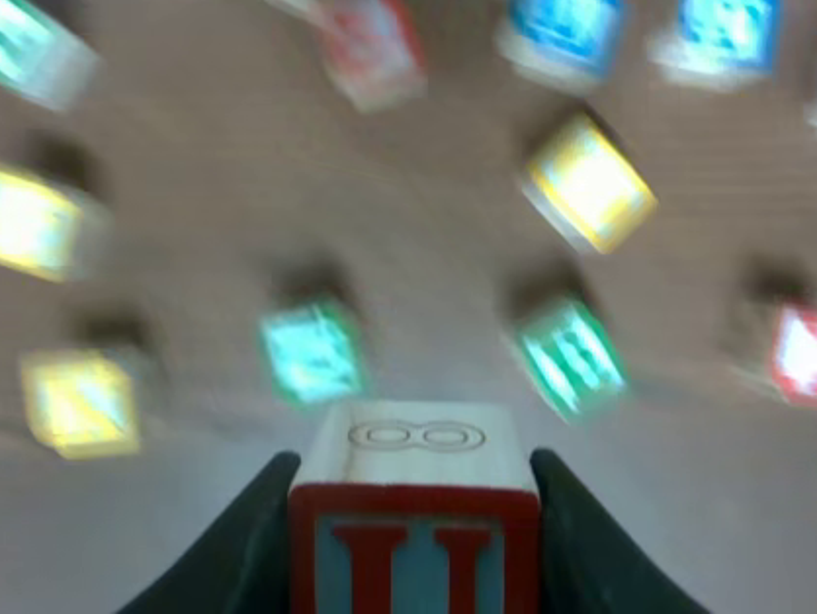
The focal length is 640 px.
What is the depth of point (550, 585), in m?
0.069
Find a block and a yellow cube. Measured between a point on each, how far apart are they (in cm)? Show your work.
Block: at (411, 495), depth ≈ 7.5 cm
Yellow cube: at (20, 219), depth ≈ 22.7 cm
Offset in the image plane ≈ 14.5 cm
Depth offset = 22.7 − 7.5 = 15.2 cm
Straight-line distance = √(offset in the image plane² + depth offset²) = √(14.5² + 15.2²) = 21.0 cm
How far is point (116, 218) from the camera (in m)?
0.258
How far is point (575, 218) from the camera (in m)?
0.232
